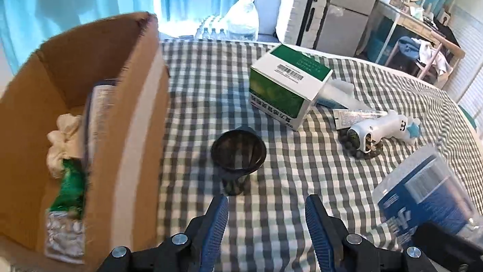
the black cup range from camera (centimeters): 27
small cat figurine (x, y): small cat figurine not found
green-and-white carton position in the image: (x=290, y=83)
